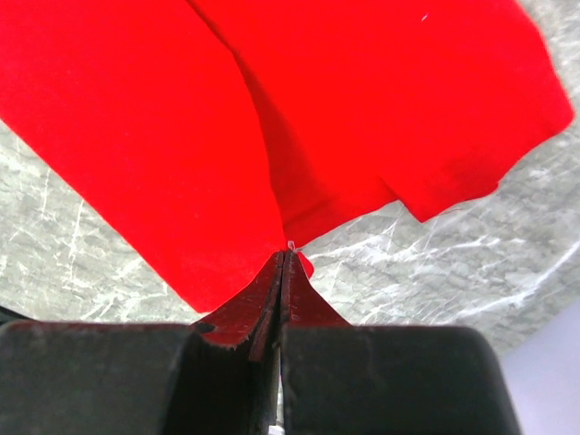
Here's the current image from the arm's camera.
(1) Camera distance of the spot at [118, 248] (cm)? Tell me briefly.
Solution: 24.7 centimeters or so.
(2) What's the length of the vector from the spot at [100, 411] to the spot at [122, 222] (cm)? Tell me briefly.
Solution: It's about 22.3 centimeters.
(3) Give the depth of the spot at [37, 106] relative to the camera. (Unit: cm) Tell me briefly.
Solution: 20.1 centimeters, roughly.
